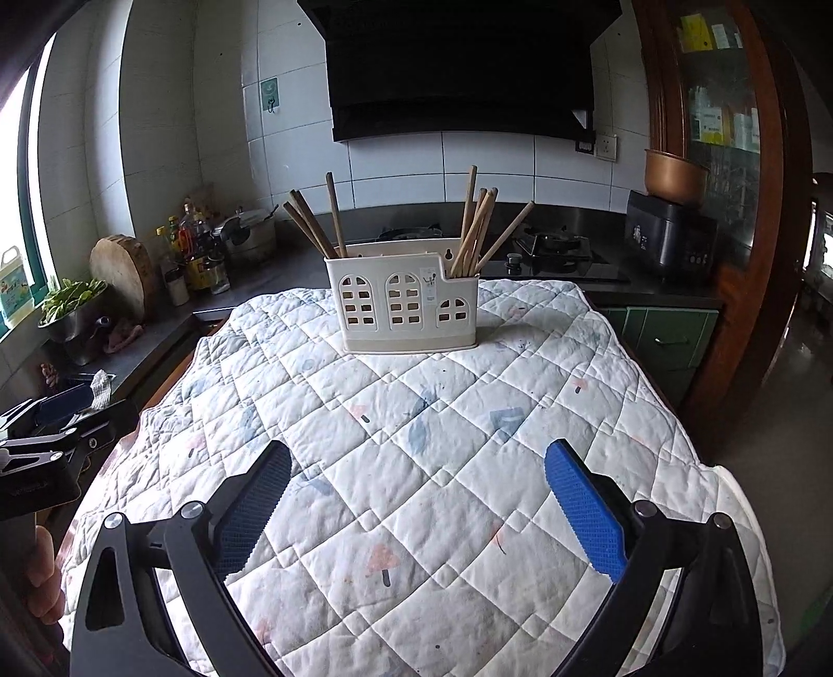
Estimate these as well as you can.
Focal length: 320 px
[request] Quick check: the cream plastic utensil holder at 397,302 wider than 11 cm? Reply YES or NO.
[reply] YES
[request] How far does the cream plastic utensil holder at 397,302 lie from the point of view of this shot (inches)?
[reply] It's roughly 16.2 in from the lens.
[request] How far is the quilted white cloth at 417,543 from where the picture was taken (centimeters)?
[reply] It's about 22.7 cm away.
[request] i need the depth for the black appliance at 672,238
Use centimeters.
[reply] Somewhere near 63.2 cm.
